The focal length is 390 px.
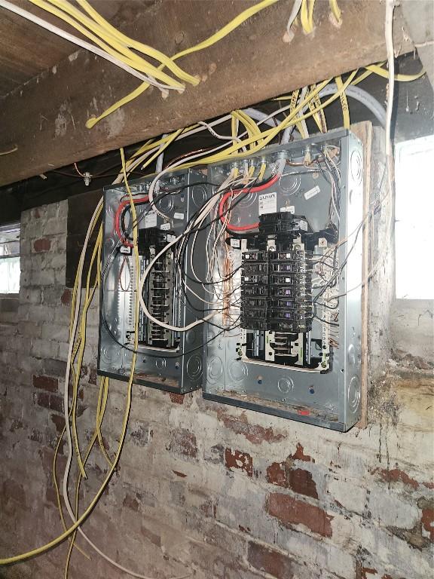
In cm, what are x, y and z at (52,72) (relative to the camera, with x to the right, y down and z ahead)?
(-46, -60, 107)

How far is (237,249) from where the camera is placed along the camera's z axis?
46.6 inches

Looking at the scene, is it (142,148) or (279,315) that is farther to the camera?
(142,148)

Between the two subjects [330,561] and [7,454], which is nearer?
[330,561]

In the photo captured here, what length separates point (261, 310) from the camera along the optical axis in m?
1.03

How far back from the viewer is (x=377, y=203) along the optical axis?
1.02 m

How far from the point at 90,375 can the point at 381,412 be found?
3.67ft

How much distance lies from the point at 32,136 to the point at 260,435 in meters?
1.12

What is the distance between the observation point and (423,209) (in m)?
1.03

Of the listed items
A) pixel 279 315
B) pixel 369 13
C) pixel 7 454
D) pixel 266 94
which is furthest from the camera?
pixel 7 454

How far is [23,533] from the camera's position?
1.78 meters

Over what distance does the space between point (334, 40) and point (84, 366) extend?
1413 millimetres

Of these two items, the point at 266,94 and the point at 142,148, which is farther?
the point at 142,148

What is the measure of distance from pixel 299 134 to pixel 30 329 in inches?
57.3

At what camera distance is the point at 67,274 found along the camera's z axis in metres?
1.68

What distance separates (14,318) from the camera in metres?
1.91

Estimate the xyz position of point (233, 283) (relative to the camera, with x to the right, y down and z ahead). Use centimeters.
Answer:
(5, -2, 118)

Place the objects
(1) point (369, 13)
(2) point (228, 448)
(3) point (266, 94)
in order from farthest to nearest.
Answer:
(2) point (228, 448)
(3) point (266, 94)
(1) point (369, 13)

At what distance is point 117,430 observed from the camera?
59.1 inches

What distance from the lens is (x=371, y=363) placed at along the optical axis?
3.29 feet

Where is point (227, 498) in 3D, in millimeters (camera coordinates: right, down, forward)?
(35, 666, 1229)

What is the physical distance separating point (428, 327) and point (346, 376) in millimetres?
274

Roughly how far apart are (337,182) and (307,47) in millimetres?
363
